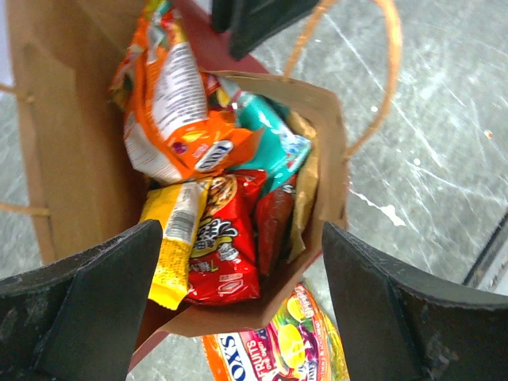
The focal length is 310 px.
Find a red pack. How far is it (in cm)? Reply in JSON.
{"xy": [223, 270], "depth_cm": 23.8}
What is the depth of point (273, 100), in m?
0.26
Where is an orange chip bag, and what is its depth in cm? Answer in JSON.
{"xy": [177, 143], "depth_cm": 23.0}
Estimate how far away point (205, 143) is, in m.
0.23
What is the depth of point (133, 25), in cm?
29.8
